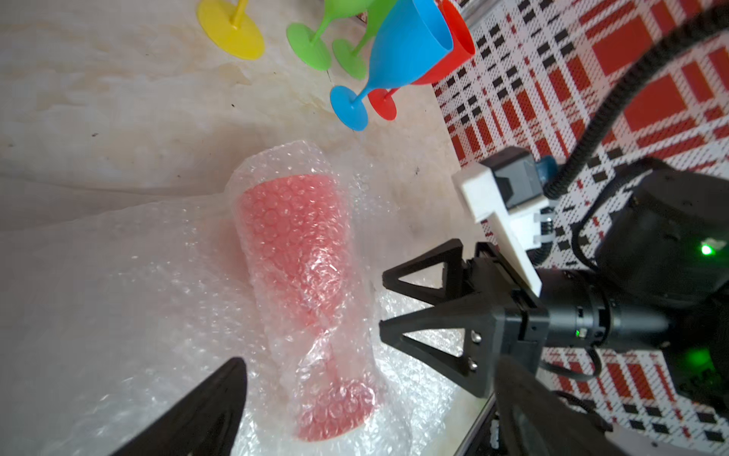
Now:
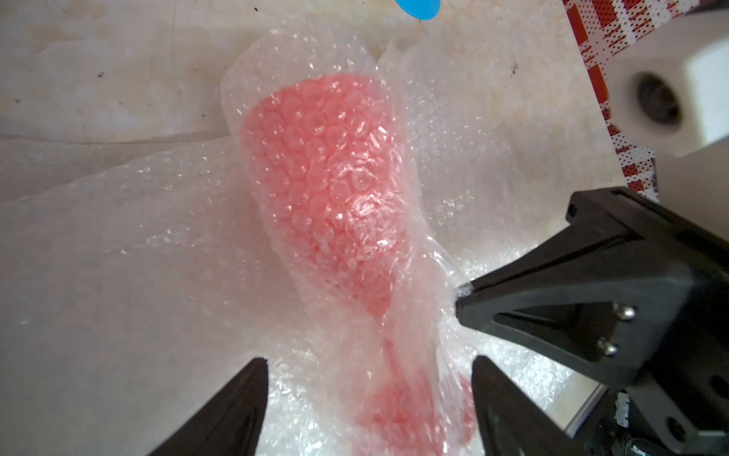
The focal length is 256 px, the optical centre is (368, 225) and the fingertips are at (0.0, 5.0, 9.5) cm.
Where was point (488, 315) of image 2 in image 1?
[398, 335]
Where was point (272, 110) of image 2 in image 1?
[272, 192]
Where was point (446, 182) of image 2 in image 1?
[365, 243]
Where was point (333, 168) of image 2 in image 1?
[306, 231]
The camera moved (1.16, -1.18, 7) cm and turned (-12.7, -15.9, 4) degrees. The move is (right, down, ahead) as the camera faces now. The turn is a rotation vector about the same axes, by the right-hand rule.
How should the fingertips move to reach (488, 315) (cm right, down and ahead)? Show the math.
Match in image 1: (398, 335)
Lens distortion: small, but non-square pixels can throw off triangulation
Depth by eye ≈ 12.7 cm
Right of the camera ≈ 5.9 cm
Down from the camera ≈ 4.2 cm
From the fingertips = (right, down, depth) − fingertips = (5.9, 4.2, 12.7) − (0.0, 5.0, 9.5) = (5.9, -0.8, 3.2) cm
Between the fingers? no
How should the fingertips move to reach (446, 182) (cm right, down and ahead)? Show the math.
Match in image 1: (365, 243)
Lens distortion: small
Without the rotation = (365, 243) rotated by (12.7, 15.9, -4) degrees = (438, 183)
Parallax in x = 438 − 446 = -8 px, too small to triangulate
Depth by eye ≈ 26.3 cm
Right of the camera ≈ 8.1 cm
Down from the camera ≈ -4.2 cm
From the fingertips = (right, down, depth) − fingertips = (8.1, -4.2, 26.3) − (0.0, 5.0, 9.5) = (8.1, -9.2, 16.8) cm
Between the fingers? no
